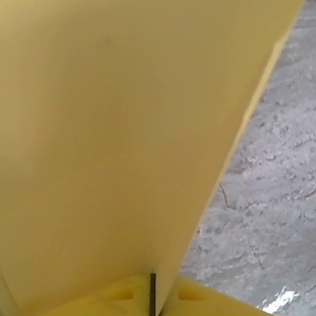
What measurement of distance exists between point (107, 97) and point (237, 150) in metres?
0.040

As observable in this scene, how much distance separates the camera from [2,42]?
70 mm

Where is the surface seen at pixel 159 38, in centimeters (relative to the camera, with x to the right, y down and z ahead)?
(0.0, -2.7, 8.7)

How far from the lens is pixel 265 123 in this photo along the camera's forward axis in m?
0.107

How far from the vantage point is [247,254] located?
112 mm

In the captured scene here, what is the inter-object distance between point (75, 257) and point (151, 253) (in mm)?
19

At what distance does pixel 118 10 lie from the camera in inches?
3.19

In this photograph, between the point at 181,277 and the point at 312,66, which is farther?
the point at 312,66

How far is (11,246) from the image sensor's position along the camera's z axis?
78 mm

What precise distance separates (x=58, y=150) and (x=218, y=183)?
0.146 feet

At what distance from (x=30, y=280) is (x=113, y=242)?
1.9 cm

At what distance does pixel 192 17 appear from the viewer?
0.091 metres

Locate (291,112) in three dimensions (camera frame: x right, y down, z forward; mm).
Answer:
(38, -13, 111)

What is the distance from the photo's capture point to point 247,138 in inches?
4.14

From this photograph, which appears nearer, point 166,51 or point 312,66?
point 166,51

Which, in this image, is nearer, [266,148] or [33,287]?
[33,287]

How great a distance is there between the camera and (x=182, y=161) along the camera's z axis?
0.096 meters
